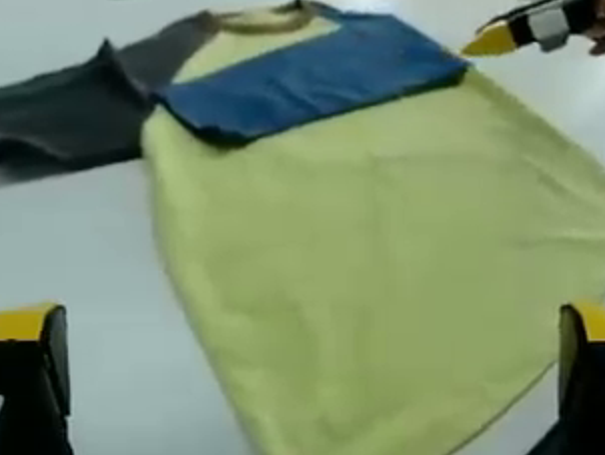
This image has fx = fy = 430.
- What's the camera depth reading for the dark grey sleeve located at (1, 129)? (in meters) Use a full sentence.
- Seen from the camera, the dark grey sleeve located at (1, 129) lies at a depth of 0.248m.
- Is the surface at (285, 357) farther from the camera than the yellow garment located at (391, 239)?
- Nope
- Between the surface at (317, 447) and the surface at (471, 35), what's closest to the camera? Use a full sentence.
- Of the surface at (317, 447) and the surface at (471, 35), the camera is closer to the surface at (317, 447).
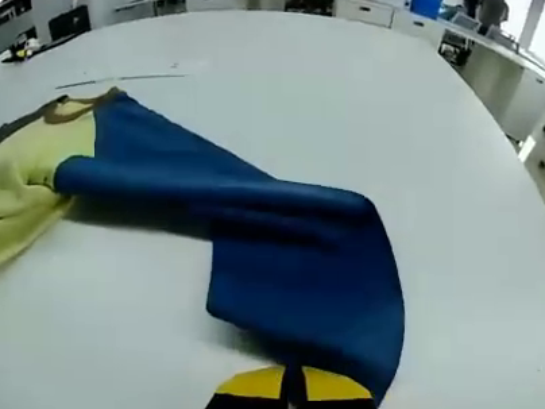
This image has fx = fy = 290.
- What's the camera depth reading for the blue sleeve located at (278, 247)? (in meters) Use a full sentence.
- Seen from the camera, the blue sleeve located at (278, 247) lies at a depth of 0.150m.
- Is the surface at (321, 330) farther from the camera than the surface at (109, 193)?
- Nope
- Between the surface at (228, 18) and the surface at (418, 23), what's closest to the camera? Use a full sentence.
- Of the surface at (228, 18) and the surface at (418, 23), the camera is closer to the surface at (228, 18).
